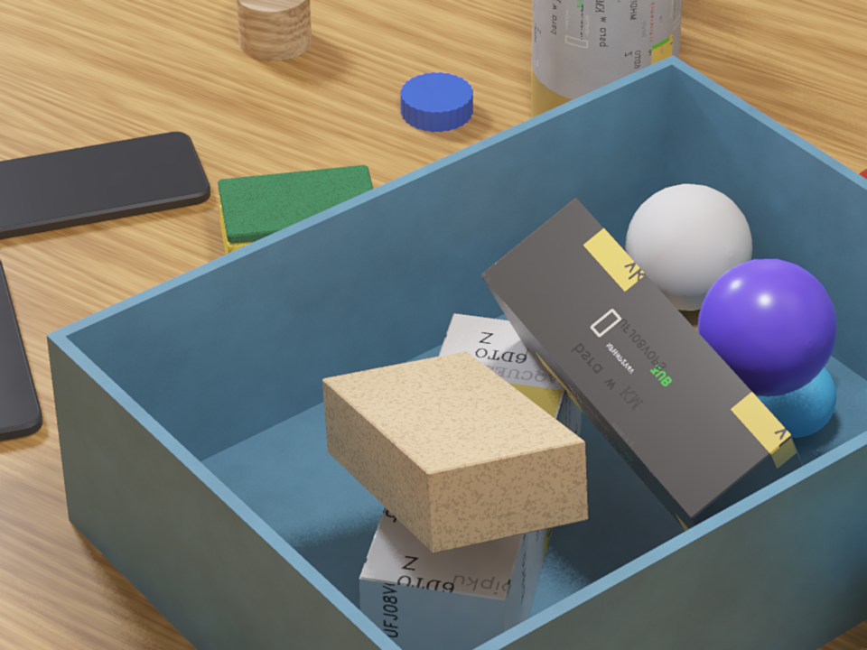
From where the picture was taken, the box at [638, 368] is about 129 cm away.
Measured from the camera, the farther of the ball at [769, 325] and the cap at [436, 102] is the cap.
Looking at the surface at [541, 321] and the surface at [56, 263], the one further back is the surface at [56, 263].
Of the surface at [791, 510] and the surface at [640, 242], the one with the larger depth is the surface at [640, 242].
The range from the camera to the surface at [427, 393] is 129 cm.
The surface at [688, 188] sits 145 cm from the camera.
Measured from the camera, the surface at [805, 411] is 142 cm away.
